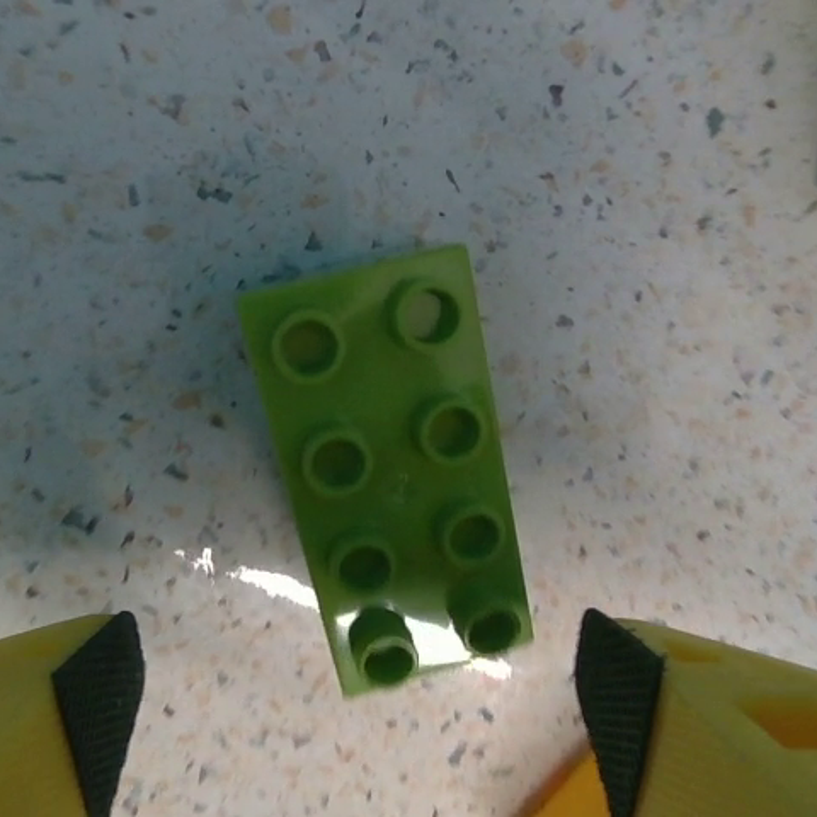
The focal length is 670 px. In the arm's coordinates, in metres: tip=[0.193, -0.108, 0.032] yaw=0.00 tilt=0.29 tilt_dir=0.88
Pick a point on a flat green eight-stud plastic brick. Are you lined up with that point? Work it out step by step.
Flat green eight-stud plastic brick: pixel (385, 484)
Spot straight below the gripper: (354, 634)
Offset right in the picture: about 0.005 m
Offset up in the picture: about 0.022 m
Picture right, in the arm's axes = (cos(yaw), sin(yaw)) = (cos(0.00), sin(0.00)) = (1.000, 0.000)
Picture up, in the arm's axes = (-sin(yaw), cos(yaw)) = (0.000, 1.000)
Move = offset right * picture right + offset up * picture up = 0.005 * (1.000, 0.000) + 0.022 * (0.000, 1.000) = (0.005, 0.022) m
Goal = tip + move = (0.193, -0.108) + (0.005, 0.022) = (0.198, -0.086) m
Distance to move = sqrt(0.005^2 + 0.022^2) = 0.023 m
Lined up (within 0.02 m)? 0.023 >= 0.02, so no
